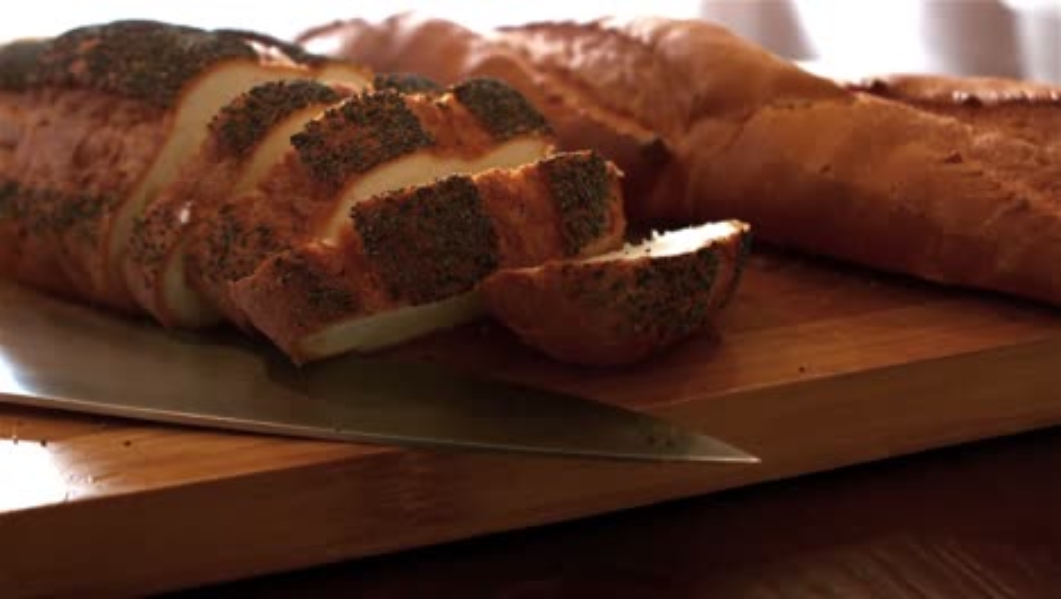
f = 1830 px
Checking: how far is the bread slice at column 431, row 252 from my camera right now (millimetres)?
470mm
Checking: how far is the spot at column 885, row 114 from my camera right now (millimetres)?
544mm
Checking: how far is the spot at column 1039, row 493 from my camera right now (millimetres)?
462mm
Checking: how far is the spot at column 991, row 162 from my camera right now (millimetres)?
521mm
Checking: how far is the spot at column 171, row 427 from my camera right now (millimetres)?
449mm
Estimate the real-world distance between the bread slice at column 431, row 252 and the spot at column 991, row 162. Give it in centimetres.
16.7cm
